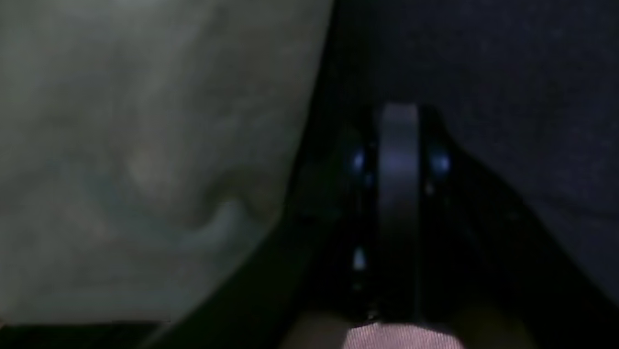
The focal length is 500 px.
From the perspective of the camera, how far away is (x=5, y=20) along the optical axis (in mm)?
168

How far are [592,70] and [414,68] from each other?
5.0 cm

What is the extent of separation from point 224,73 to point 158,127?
27mm

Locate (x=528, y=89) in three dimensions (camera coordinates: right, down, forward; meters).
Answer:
(0.063, -0.024, 0.136)

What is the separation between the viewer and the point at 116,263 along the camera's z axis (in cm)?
17.3

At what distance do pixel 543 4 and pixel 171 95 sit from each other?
4.30 inches

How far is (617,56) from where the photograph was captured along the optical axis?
12.7 centimetres

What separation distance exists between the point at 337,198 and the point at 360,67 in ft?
0.23

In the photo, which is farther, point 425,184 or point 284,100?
point 284,100

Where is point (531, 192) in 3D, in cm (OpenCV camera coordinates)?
(6.7, 0.5, 14.3)

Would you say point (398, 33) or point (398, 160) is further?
point (398, 33)

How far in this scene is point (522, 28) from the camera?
5.20 inches

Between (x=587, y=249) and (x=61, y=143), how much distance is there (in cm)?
16.6

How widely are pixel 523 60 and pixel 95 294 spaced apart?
0.15 meters

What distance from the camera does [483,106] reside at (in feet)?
0.46

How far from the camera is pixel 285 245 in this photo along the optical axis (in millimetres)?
78

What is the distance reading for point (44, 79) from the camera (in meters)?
0.17

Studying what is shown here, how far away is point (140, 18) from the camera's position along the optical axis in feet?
0.51

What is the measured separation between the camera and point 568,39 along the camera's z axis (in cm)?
12.9

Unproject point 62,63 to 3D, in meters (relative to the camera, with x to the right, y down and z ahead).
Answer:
(-0.071, -0.033, 0.166)

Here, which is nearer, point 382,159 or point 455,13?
point 382,159
